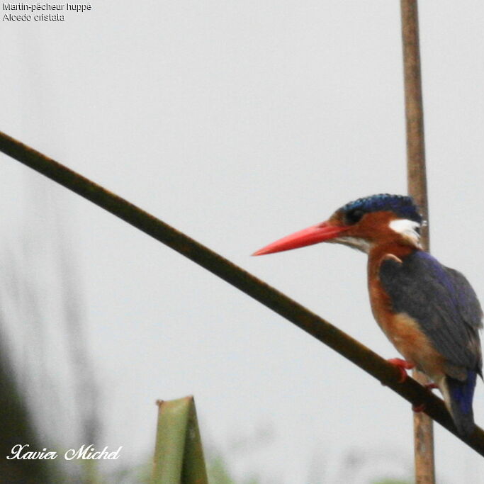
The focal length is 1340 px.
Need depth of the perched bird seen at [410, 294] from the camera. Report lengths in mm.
about 487 mm
